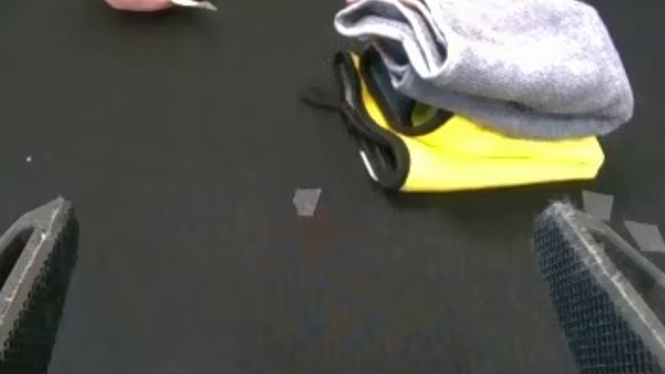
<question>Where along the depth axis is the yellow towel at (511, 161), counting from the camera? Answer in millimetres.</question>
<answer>448mm</answer>
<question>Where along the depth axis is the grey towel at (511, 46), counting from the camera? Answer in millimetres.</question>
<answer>430mm</answer>
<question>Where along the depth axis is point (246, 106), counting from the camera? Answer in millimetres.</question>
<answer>510mm</answer>
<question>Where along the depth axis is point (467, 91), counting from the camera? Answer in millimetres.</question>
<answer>421mm</answer>
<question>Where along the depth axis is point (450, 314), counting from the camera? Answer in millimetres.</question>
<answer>374mm</answer>
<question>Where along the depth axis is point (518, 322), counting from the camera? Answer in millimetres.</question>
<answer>375mm</answer>
